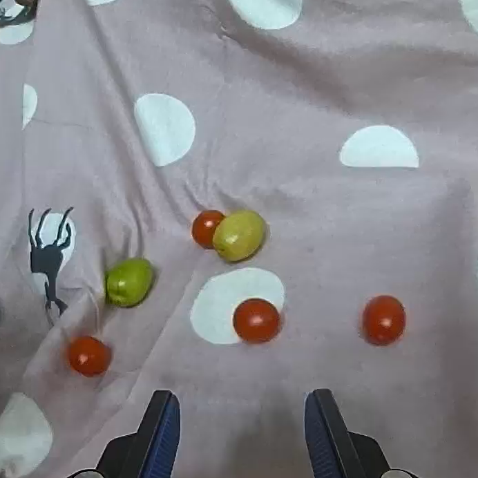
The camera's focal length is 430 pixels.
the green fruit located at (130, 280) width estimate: 0.037 m
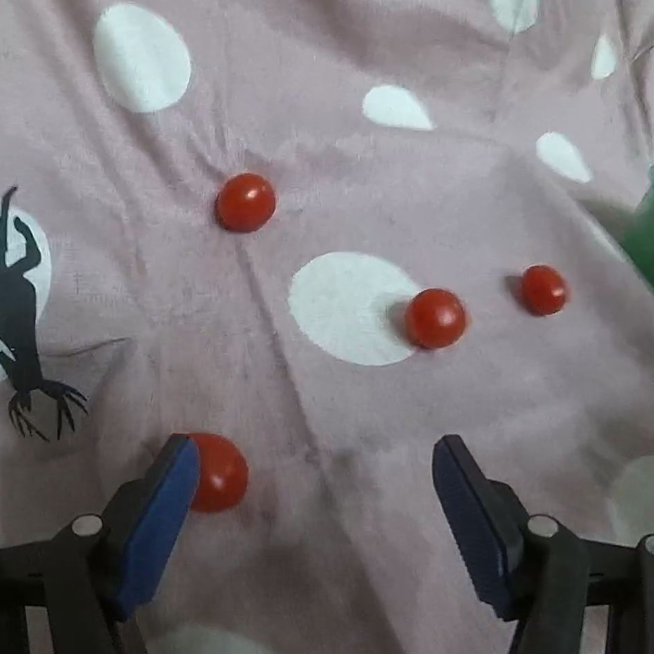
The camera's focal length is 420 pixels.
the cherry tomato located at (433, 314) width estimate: 0.029 m
